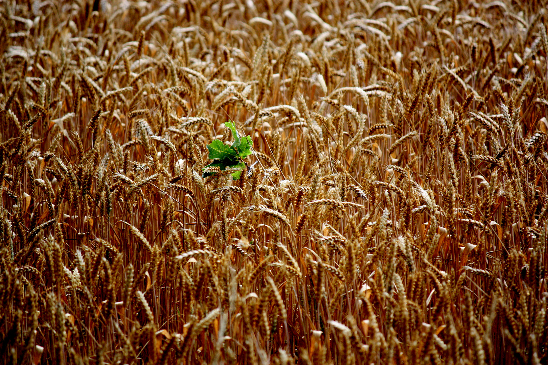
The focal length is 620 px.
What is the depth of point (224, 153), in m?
1.96
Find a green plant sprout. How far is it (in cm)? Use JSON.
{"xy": [229, 153], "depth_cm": 195.4}
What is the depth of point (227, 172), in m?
1.96
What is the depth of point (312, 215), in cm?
182.2
